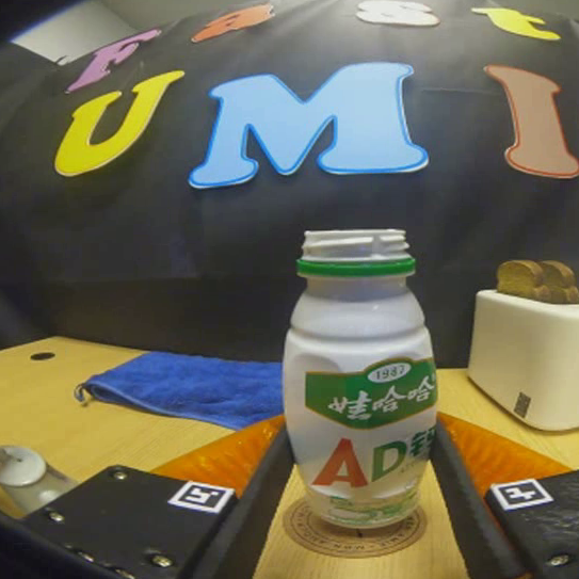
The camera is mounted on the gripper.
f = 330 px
**Question:** From the camera's view, which way should the white toaster not be slid if it is meant to get closer to the bottle near (359, 382) sideways: right or left?
**Answer:** right

**Question:** After a quarter turn to the right, which edge would the white toaster be closer to, the top or bottom?
**Answer:** bottom

**Question:** Would the bottle near (359, 382) take up less of the picture if it were relocated to the white toaster's position?
**Answer:** yes

**Question:** Towing the bottle near (359, 382) and the white toaster away from the lens together, is the white toaster the trailing one?
**Answer:** no

